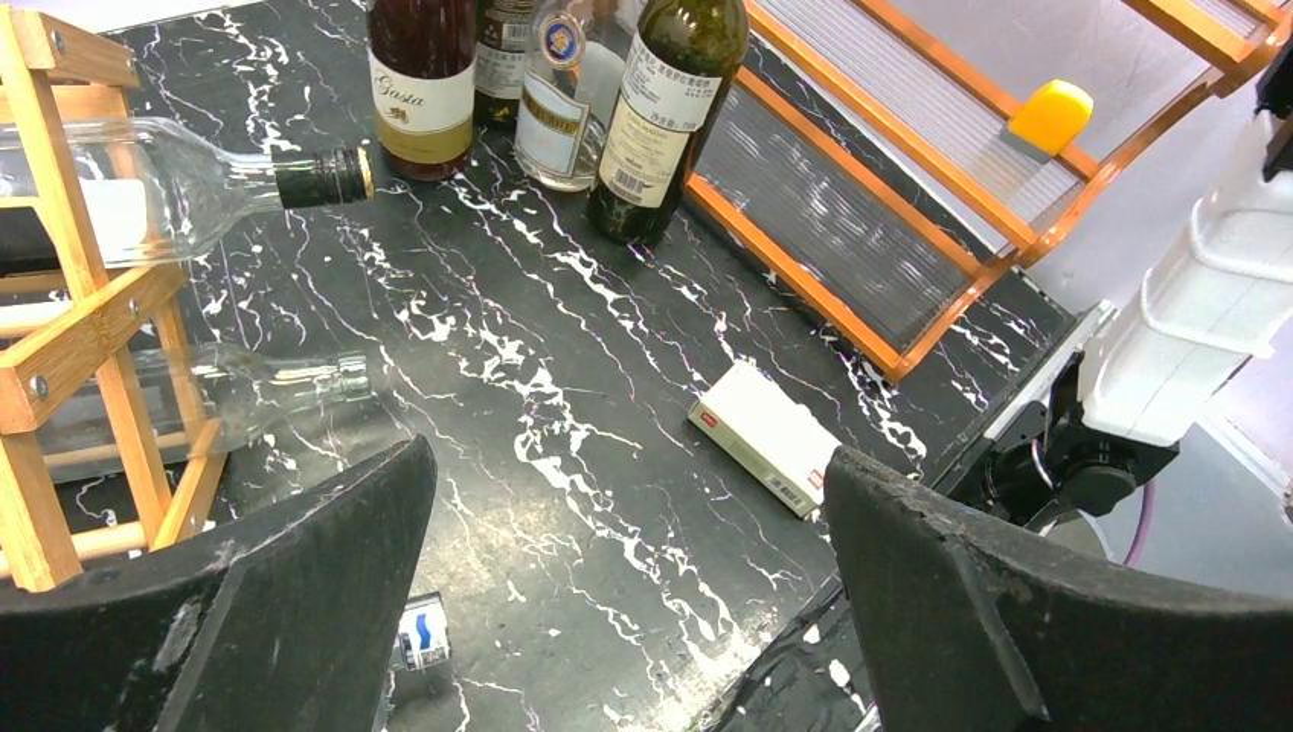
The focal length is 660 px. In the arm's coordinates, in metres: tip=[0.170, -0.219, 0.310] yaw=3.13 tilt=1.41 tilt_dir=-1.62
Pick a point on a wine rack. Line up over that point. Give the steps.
Wine rack: pixel (69, 77)
Where the gripper would land: (499, 639)
Gap right in the image ~ -0.213 m
Gap up in the image ~ 0.177 m
Image right, in the arm's axes = (cos(yaw), sin(yaw)) = (cos(3.13), sin(3.13)) = (-1.000, 0.012)
Image up, in the arm's axes = (-sin(yaw), cos(yaw)) = (-0.012, -1.000)
Move = gap right * image right + gap up * image up = -0.213 * (-1.000, 0.012) + 0.177 * (-0.012, -1.000) = (0.211, -0.180) m
New position = tip + move = (0.170, -0.219) + (0.211, -0.180) = (0.381, -0.399) m
Length of the move = sqrt(0.211**2 + (-0.180)**2) = 0.277 m
Already lined up (within 0.02 m)? 0.277 >= 0.02, so no
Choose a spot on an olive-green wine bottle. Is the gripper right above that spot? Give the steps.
Olive-green wine bottle: pixel (693, 31)
Where the gripper would land: (499, 639)
Gap right in the image ~ 0.065 m
Gap up in the image ~ 0.334 m
Image right, in the arm's axes = (cos(yaw), sin(yaw)) = (cos(3.13), sin(3.13)) = (-1.000, 0.012)
Image up, in the arm's axes = (-sin(yaw), cos(yaw)) = (-0.012, -1.000)
Move = gap right * image right + gap up * image up = 0.065 * (-1.000, 0.012) + 0.334 * (-0.012, -1.000) = (-0.069, -0.333) m
New position = tip + move = (0.170, -0.219) + (-0.069, -0.333) = (0.101, -0.552) m
Length of the move = sqrt((-0.069)**2 + (-0.333)**2) = 0.340 m
Lined up (within 0.02 m)? 0.340 >= 0.02, so no
